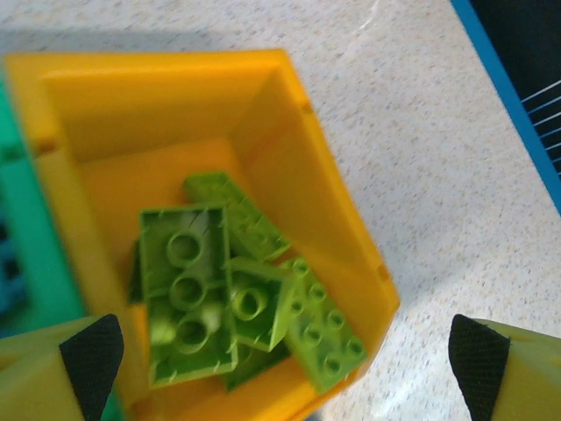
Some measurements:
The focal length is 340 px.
Which of these two is further from the camera: the spot at pixel [170, 133], the spot at pixel [499, 328]? the spot at pixel [170, 133]
Give me the depth of the spot at pixel [110, 353]. 0.087 m
From this vantage point, how far off is the spot at pixel [157, 132]? 0.185 m
Camera-wise, the spot at pixel [153, 17] or the spot at pixel [297, 127], which is closer? the spot at pixel [297, 127]
What depth would a depth sensor at the camera report for the spot at pixel [280, 378]? 0.171 m
How far is the spot at pixel [499, 328] away from the spot at pixel [153, 17]? 0.263 m
how far apart the spot at pixel [280, 378] and the spot at pixel [157, 132] 0.144 m
